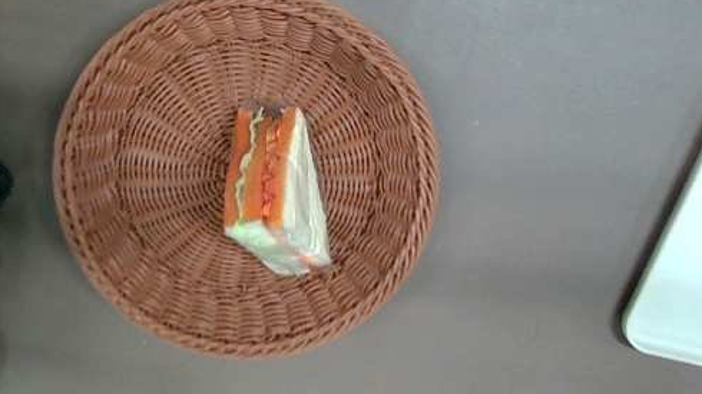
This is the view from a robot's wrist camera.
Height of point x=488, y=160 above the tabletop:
0 cm.
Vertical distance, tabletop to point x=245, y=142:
6 cm.
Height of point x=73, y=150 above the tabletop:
5 cm.
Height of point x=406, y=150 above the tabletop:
4 cm.
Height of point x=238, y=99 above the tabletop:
2 cm.
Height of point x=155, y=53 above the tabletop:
3 cm.
